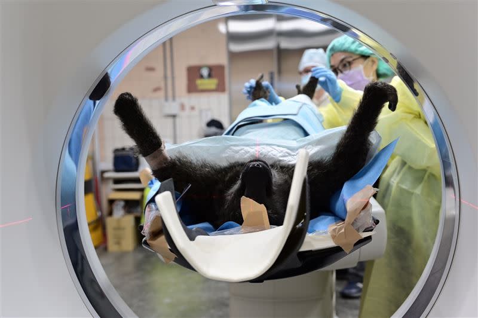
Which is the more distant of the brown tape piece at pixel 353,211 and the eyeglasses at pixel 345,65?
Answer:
The eyeglasses
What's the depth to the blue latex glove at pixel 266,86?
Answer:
6.7 feet
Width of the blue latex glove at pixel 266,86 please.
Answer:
0.3 feet
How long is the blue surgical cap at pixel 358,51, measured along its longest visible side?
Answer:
0.9 feet
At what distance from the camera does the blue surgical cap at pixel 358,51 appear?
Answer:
7.2 feet
